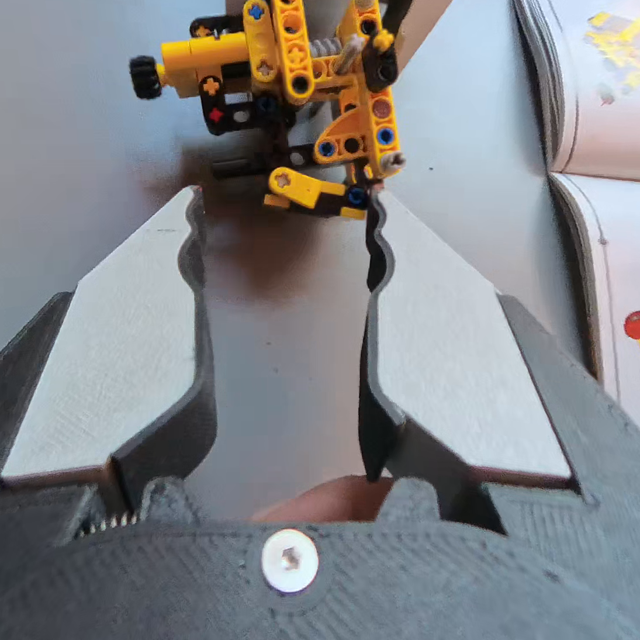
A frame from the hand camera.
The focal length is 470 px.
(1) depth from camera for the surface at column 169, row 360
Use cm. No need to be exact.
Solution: The camera is 8cm from the surface at column 169, row 360.
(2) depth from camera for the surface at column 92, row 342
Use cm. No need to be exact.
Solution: The camera is 8cm from the surface at column 92, row 342.
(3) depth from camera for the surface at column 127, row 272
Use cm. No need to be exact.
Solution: The camera is 9cm from the surface at column 127, row 272.
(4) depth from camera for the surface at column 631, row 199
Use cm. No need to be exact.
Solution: The camera is 20cm from the surface at column 631, row 199.
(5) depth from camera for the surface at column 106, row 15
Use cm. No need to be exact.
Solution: The camera is 17cm from the surface at column 106, row 15.
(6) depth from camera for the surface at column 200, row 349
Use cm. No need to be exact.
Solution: The camera is 8cm from the surface at column 200, row 349.
